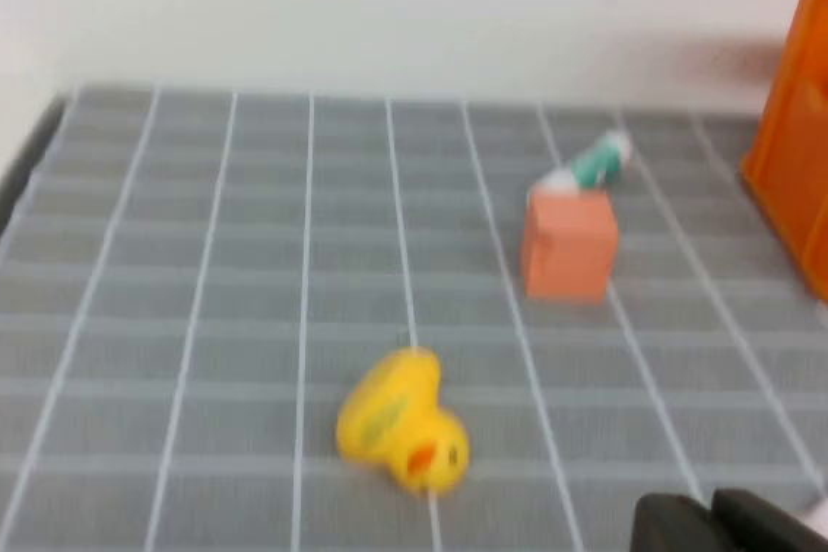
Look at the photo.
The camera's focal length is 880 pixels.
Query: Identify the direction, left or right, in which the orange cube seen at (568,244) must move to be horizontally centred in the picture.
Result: Left.
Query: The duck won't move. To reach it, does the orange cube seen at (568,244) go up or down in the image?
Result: Down.
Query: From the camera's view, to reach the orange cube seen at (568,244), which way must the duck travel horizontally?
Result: Right.
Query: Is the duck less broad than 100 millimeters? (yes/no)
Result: Yes.
